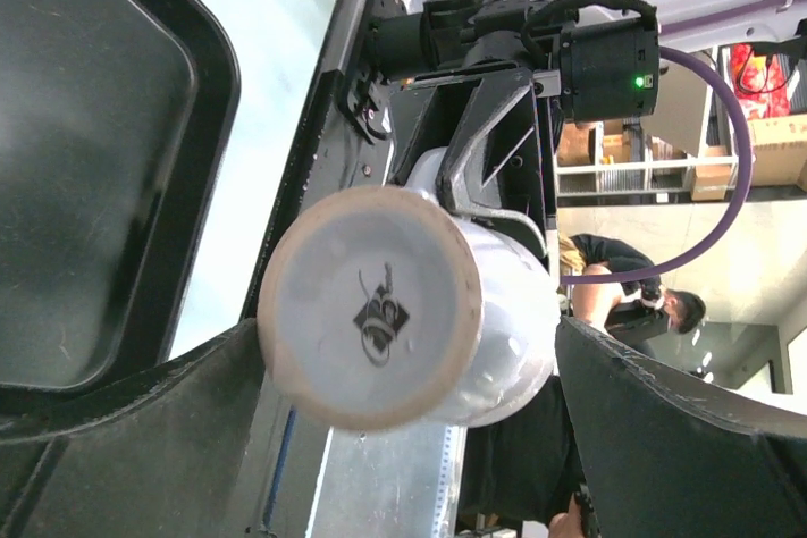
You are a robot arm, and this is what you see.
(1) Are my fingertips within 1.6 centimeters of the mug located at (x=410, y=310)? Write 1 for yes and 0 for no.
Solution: 0
